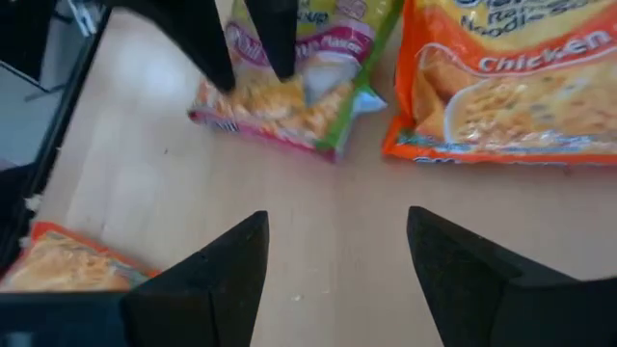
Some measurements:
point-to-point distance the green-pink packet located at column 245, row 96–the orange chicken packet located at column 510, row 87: 5.6 inches
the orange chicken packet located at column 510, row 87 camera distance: 5.3 inches
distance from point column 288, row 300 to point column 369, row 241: 2.1 inches
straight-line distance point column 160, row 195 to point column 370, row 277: 6.3 inches
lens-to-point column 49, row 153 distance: 11.7 inches
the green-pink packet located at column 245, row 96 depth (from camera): 7.8 inches
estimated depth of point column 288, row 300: 6.5 inches
